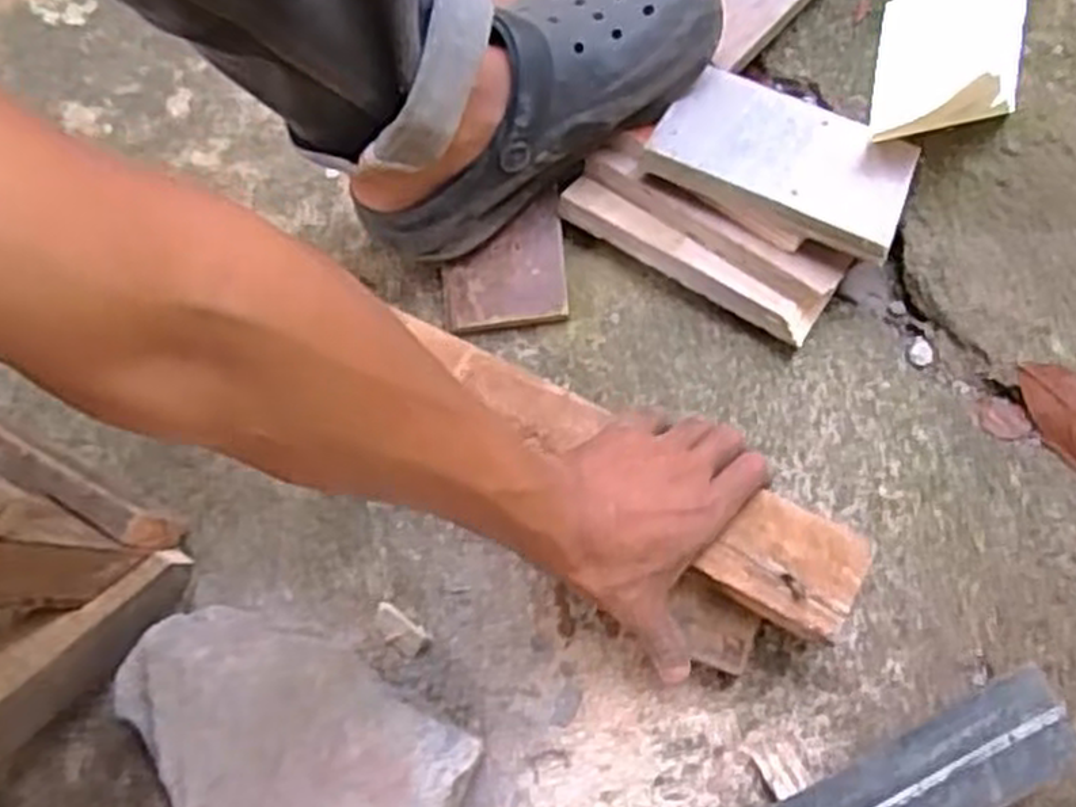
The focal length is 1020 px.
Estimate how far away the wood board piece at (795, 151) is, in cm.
68.1
